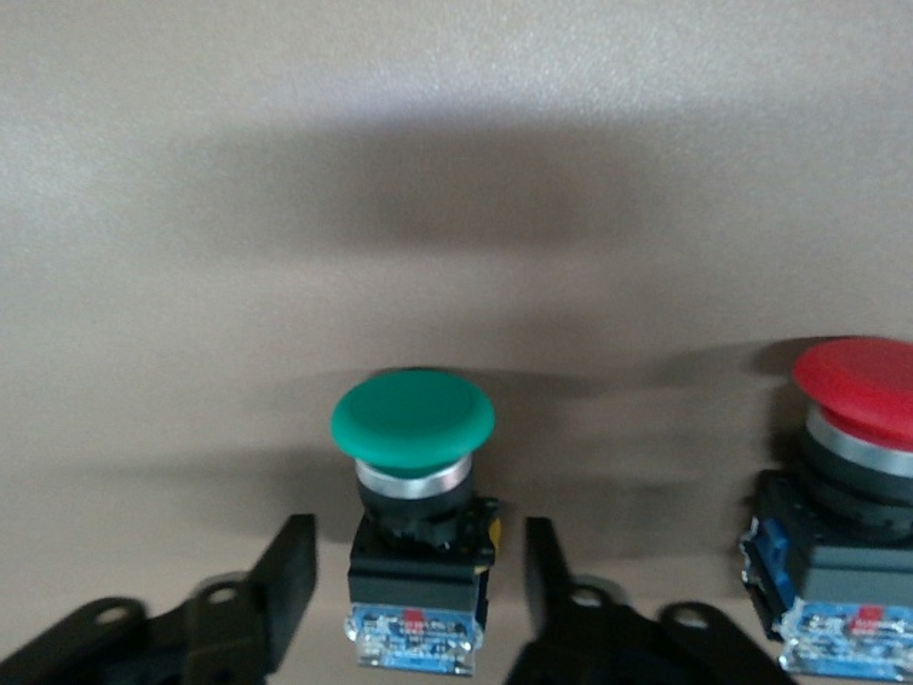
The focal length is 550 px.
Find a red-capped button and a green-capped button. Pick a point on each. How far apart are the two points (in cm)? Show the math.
Red-capped button: pixel (858, 378), depth ~ 11.7 cm
Green-capped button: pixel (414, 420), depth ~ 13.1 cm
Gap across the image ~ 9.6 cm
Depth gap = 13.1 - 11.7 = 1.4 cm
Straight-line distance = sqrt(gap across the image**2 + depth gap**2) = sqrt(9.6**2 + 1.4**2) = 9.7 cm
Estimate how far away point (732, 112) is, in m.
0.121
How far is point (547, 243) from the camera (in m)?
0.135
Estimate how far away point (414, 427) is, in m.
0.128
